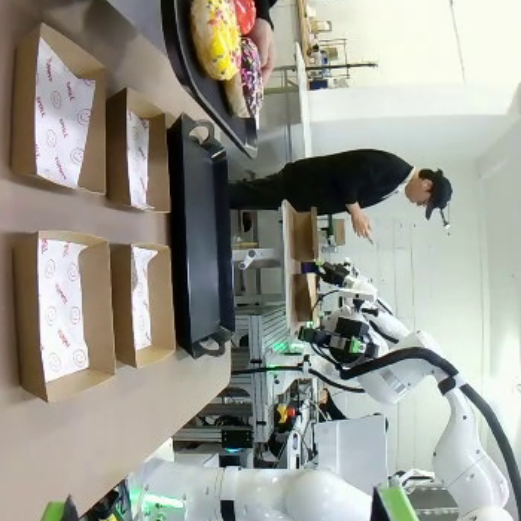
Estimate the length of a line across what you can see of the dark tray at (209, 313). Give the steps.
Physical size ≈ 41.2 cm
Edge pixels: (195, 122), (206, 354)
Apparent size = √((206 − 195)² + (354 − 122)²) = 232 px
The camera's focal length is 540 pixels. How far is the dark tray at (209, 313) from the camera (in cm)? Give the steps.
Distance from the camera = focal length × physical size / apparent size = 540 × 41.2 / 232 = 95.9 cm
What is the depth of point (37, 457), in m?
0.445
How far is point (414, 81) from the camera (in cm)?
395.3
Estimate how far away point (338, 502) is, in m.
0.914
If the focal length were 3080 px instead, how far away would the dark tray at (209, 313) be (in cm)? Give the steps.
Distance from the camera = focal length × physical size / apparent size = 3080 × 41.2 / 232 = 547.0 cm
